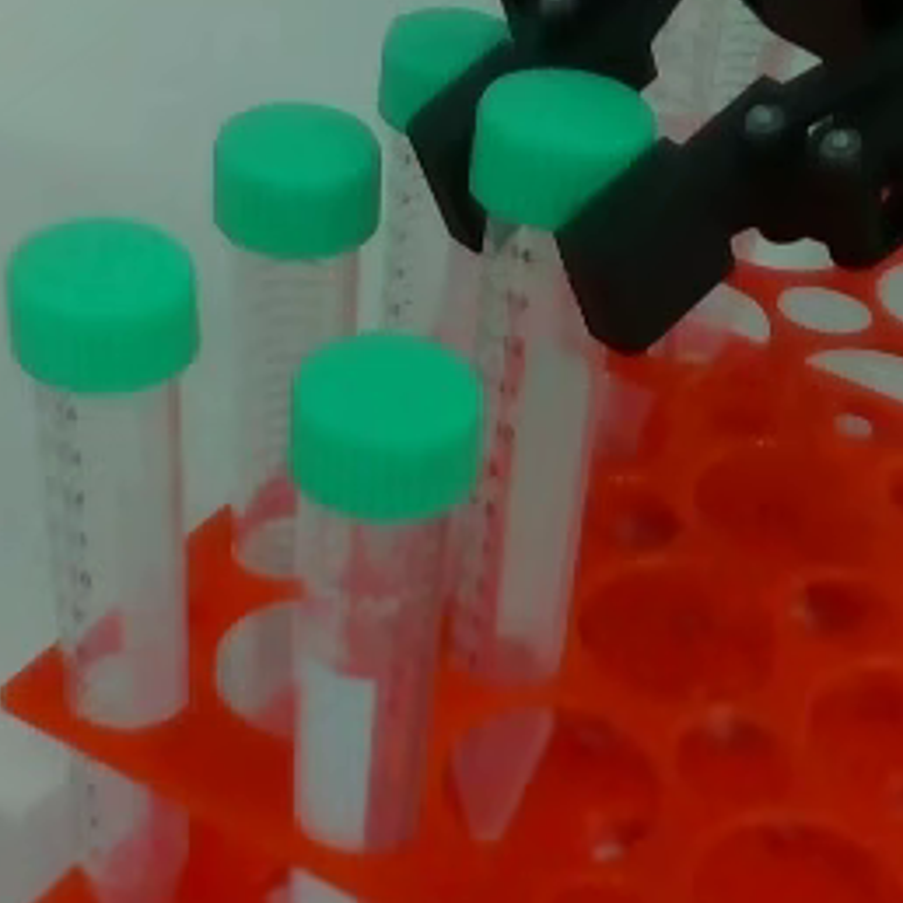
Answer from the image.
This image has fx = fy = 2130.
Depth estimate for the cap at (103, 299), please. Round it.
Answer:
about 0.23 meters
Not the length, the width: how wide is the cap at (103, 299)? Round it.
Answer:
about 0.02 meters
